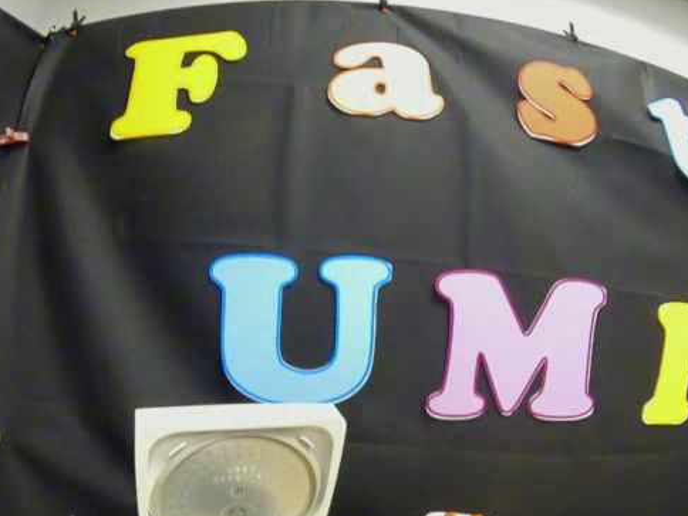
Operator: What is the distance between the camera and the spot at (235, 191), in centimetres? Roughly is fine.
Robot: 84 centimetres.
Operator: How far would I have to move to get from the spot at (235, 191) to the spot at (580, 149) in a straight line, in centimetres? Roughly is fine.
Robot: 73 centimetres.
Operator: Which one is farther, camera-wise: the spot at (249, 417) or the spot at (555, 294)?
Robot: The spot at (555, 294).
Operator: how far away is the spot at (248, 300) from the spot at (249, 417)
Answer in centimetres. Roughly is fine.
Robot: 40 centimetres.
